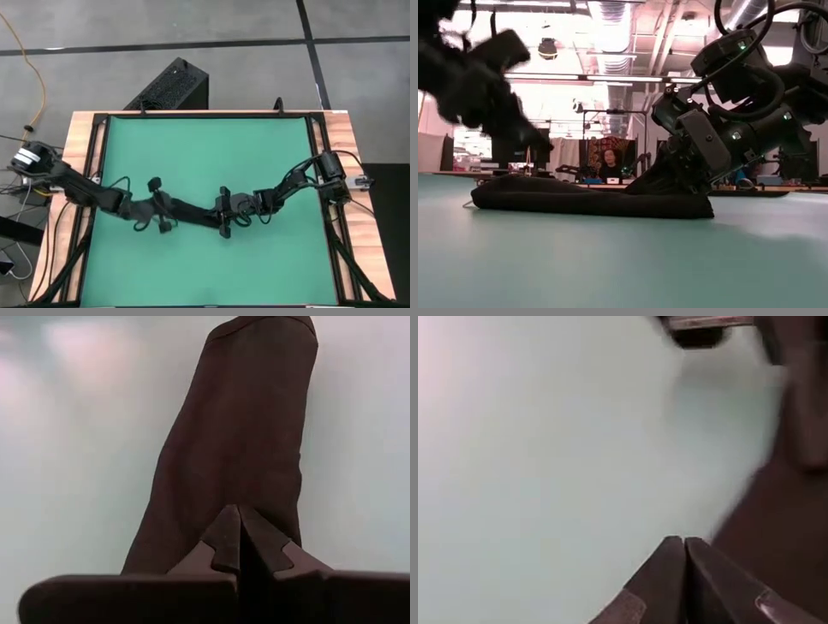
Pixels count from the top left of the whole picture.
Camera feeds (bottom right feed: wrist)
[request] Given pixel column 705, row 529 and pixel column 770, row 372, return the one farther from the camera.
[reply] Pixel column 770, row 372
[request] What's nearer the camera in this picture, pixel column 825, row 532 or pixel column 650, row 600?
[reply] Pixel column 650, row 600
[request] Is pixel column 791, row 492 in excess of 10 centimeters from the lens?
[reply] Yes
